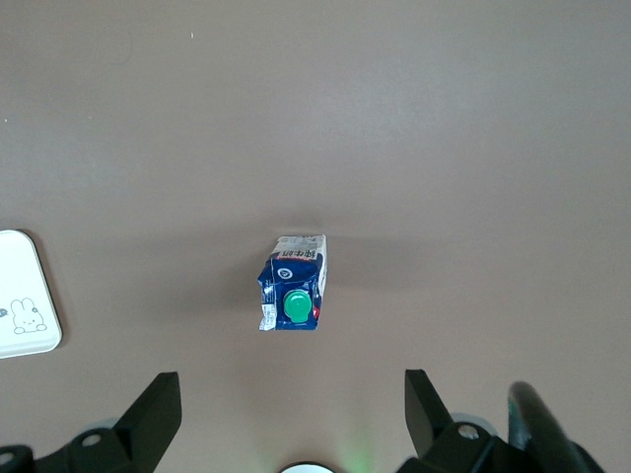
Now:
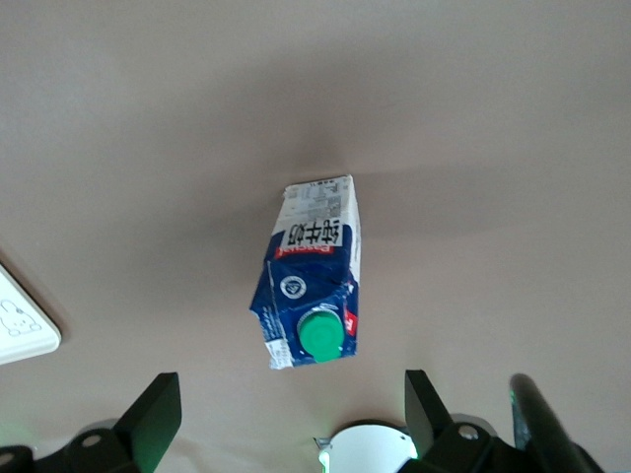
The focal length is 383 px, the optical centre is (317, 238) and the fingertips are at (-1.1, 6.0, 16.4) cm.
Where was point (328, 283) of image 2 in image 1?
[306, 273]
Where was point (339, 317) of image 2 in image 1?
[309, 298]
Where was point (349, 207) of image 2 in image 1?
[322, 248]
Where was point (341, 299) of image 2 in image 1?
[313, 287]
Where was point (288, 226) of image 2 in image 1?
[282, 250]
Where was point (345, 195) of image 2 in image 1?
[320, 243]
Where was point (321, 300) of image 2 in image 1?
[302, 281]
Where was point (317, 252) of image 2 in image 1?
[301, 260]
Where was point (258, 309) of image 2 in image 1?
[263, 280]
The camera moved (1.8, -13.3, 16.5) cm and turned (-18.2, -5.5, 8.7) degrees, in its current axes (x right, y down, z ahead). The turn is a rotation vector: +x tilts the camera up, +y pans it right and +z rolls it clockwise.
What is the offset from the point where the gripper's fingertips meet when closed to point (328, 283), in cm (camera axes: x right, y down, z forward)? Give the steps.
Same point in image 1: (306, 273)
Lens distortion: small
Without the rotation = (306, 273) rotated by (18.2, 5.5, -8.7) degrees = (339, 148)
Parallax in y = 148 - 283 = -135 px
Pixels from centre = 148 - 238 = -90 px
Depth = (focal length · move down - pixels from centre · move ahead) / parallax = (383 · (-13.3) - (-90) · 16.5) / (-135) = (-5093.9 - (-1485)) / (-135) = -3608.9 / (-135) = 26.7 cm
Right of the camera = (x - centre x) · depth / focal length = (328 - 317) · 26.7 / 383 = 0.8 cm
Down from the camera = (y - centre y) · depth / focal length = (283 - 238) · 26.7 / 383 = 3.1 cm
Offset = (right, down, depth) - fingertips = (0.8, 3.1, 26.7) - (-1.1, 6.0, 16.4) = (1.9, -2.9, 10.3) cm
Between the fingers? no
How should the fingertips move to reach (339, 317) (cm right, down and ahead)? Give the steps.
Same point in image 1: (309, 298)
Lens distortion: small
Without the rotation = (309, 298) rotated by (18.2, 5.5, -8.7) degrees = (346, 173)
Parallax in y = 173 - 317 = -144 px
Pixels from centre = 173 - 238 = -65 px
Depth = (focal length · move down - pixels from centre · move ahead) / parallax = (383 · (-13.3) - (-65) · 16.5) / (-144) = (-5093.9 - (-1072.5)) / (-144) = -4021.4 / (-144) = 27.9 cm
Right of the camera = (x - centre x) · depth / focal length = (339 - 317) · 27.9 / 383 = 1.6 cm
Down from the camera = (y - centre y) · depth / focal length = (317 - 238) · 27.9 / 383 = 5.8 cm
Offset = (right, down, depth) - fingertips = (1.6, 5.8, 27.9) - (-1.1, 6.0, 16.4) = (2.7, -0.2, 11.5) cm
Between the fingers? no
